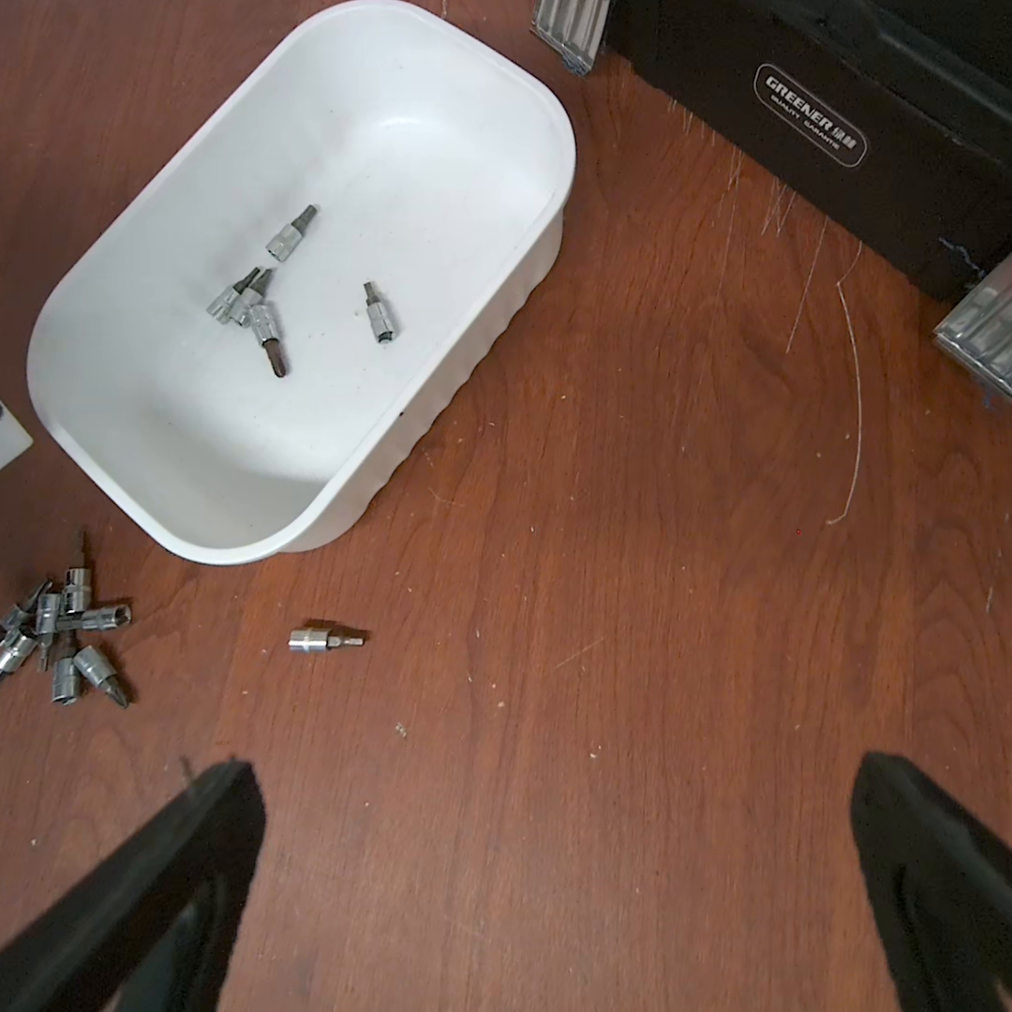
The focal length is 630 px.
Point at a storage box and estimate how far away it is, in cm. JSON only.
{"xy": [391, 129], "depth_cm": 36.0}
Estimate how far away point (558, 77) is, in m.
0.36
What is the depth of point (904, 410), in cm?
29.7
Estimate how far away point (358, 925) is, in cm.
26.3
